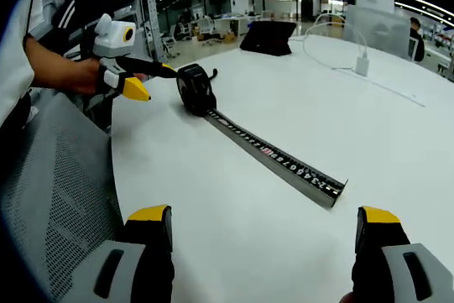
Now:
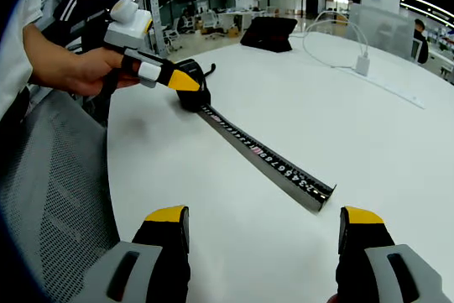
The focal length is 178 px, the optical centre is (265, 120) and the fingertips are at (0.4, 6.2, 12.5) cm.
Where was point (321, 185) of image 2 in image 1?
[333, 181]
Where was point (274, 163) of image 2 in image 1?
[286, 163]
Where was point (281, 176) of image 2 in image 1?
[293, 175]
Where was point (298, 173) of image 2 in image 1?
[309, 171]
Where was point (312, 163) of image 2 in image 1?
[322, 161]
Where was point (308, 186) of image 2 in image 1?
[320, 183]
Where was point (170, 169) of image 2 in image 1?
[179, 173]
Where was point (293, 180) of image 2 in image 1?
[305, 178]
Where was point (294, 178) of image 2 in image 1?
[306, 176]
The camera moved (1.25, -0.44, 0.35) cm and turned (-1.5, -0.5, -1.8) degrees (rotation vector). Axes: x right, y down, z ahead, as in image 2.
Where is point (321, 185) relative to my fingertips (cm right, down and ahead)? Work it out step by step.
Match in image 1: (333, 181)
Lens distortion: too large to triangulate
Depth ≈ 16.6 cm
Right of the camera ≈ 5.7 cm
Down from the camera ≈ 6.6 cm
From the fingertips = (right, down, depth) − fingertips = (5.7, 6.6, 16.6) − (0.4, 6.2, 12.5) = (5.3, 0.4, 4.1) cm
If I closed now, would that point be between the fingertips? no
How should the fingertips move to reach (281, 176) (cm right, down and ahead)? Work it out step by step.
Match in image 1: (293, 175)
Lens distortion: small
With the camera's turn undone = (293, 175) rotated by (1.5, 0.5, 1.8) degrees = (293, 171)
Disparity in x = 293 − 281 = 12 px
Pixels from centre = 293 − 265 = 28 px
Depth = (focal length × move right − pixels from centre × move ahead) / disparity = (178 × 1.25 − 28 × 0.35) / 12 = (222.5 − 9.8) / 12 = 212.7 / 12 = 17.7 cm
Right of the camera ≈ 1.6 cm
Down from the camera ≈ 5.8 cm
From the fingertips = (right, down, depth) − fingertips = (1.6, 5.8, 17.7) − (0.4, 6.2, 12.5) = (1.2, -0.4, 5.2) cm
If I closed now, would that point be between the fingertips? no
